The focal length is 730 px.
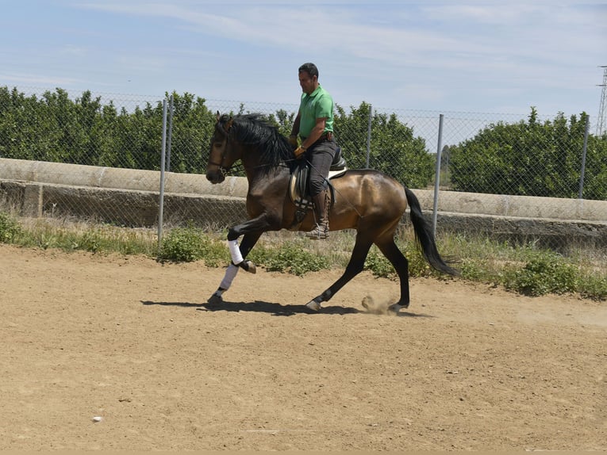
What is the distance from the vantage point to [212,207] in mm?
14108

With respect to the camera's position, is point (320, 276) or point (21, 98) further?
point (21, 98)

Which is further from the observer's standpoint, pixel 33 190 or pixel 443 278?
pixel 33 190

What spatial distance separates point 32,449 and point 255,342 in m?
3.18

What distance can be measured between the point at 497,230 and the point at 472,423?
325 inches

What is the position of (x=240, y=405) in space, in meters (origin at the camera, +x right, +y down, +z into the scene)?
(-0.48, 1.34, 5.53)

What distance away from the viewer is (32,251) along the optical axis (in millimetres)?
11935

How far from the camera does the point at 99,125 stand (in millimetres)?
18763

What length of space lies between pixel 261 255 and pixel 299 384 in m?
5.93

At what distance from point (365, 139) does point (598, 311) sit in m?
6.72

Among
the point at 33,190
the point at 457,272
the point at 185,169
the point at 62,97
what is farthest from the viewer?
the point at 62,97

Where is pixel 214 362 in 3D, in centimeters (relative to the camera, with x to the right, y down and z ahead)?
(-80, 122, 662)

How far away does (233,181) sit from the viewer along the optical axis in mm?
14562

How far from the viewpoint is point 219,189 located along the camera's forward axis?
570 inches

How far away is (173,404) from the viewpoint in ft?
17.9

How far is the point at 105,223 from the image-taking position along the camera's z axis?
1433 centimetres

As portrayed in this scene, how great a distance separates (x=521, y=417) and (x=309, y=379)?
177cm

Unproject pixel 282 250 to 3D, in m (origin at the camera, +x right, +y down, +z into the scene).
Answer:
(-0.34, 0.38, 11.95)

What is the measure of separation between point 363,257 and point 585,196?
9355mm

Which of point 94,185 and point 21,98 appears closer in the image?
point 94,185

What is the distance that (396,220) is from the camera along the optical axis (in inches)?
370

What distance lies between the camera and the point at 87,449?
4550 millimetres

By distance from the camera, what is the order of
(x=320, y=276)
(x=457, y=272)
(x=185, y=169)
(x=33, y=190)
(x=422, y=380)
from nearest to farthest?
(x=422, y=380), (x=457, y=272), (x=320, y=276), (x=33, y=190), (x=185, y=169)
